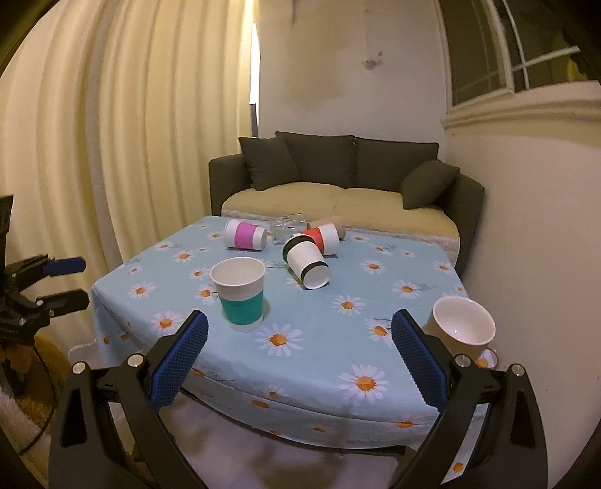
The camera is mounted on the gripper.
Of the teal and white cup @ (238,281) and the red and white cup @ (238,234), the teal and white cup is taller.
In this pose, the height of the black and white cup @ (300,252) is 0.066 m.
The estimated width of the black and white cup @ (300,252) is 0.059 m.
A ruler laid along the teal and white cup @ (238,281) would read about 0.106 m.
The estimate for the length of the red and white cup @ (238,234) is 0.101 m.
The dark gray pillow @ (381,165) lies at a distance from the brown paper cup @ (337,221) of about 0.899 m.
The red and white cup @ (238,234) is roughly 0.062 m across.
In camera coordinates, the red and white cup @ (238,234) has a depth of 0.522 m.
